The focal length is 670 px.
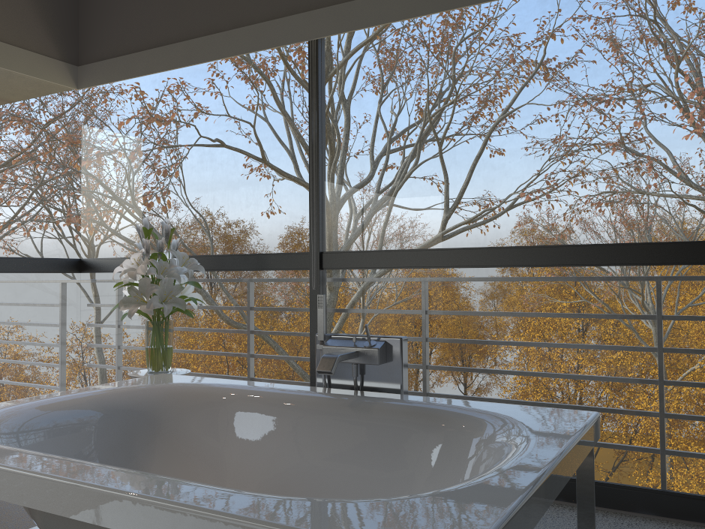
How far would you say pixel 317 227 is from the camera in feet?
11.2

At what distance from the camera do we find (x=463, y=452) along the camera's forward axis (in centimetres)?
215

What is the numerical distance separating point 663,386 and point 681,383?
147mm

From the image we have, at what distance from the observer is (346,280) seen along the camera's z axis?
6.67 meters

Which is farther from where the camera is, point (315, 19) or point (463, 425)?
point (315, 19)

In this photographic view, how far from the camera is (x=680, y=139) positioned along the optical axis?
13.9ft

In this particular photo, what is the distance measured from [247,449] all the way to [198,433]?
0.80 ft

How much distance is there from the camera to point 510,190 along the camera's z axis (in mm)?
4637

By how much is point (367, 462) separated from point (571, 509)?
978 mm

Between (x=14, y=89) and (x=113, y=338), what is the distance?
497 cm

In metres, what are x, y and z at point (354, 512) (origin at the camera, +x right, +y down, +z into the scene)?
(0.00, 0.47, 1.28)

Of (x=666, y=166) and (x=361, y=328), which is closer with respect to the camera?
(x=666, y=166)

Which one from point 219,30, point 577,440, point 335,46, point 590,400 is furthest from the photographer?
point 590,400

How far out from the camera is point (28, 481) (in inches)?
61.4

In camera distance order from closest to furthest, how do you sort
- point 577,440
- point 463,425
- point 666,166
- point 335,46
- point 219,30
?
point 577,440, point 463,425, point 219,30, point 335,46, point 666,166

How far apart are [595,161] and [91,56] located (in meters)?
3.36

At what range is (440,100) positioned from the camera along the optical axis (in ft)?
62.7

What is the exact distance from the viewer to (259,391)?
269 cm

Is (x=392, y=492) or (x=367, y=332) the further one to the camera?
(x=367, y=332)

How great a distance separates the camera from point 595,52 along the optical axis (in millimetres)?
4608

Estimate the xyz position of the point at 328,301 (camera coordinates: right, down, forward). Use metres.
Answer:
(-0.58, 0.89, 16.15)

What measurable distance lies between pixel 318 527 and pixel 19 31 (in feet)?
12.6

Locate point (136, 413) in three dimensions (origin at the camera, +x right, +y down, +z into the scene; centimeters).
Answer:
(-87, 60, 268)
